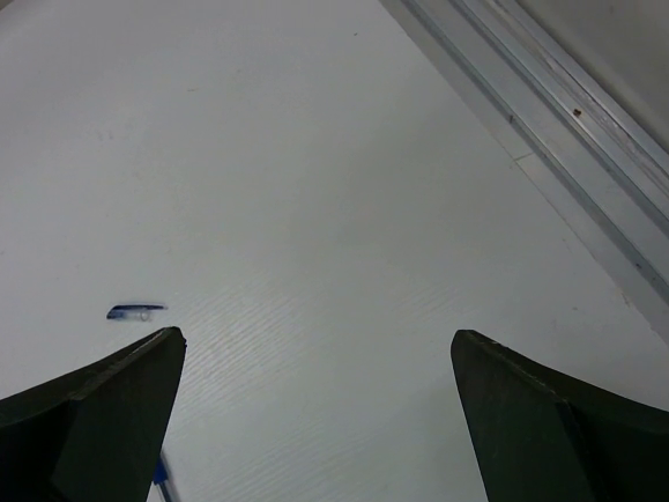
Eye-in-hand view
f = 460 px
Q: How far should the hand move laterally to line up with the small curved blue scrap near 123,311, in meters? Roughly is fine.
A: 0.16 m to the left.
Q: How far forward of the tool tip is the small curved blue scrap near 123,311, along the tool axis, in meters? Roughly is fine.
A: Approximately 0.14 m.
